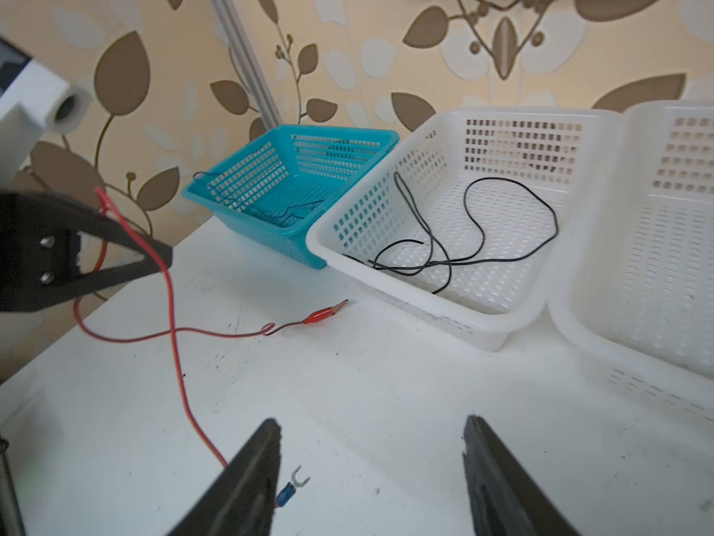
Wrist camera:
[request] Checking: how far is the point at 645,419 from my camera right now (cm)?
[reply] 24.8 cm
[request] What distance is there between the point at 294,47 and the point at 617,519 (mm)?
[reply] 818 mm
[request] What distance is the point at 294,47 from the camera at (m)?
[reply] 0.665 m
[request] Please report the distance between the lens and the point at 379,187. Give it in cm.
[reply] 43.8 cm
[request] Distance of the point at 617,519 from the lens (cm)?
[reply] 21.8 cm
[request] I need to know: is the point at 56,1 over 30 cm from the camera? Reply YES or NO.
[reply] YES
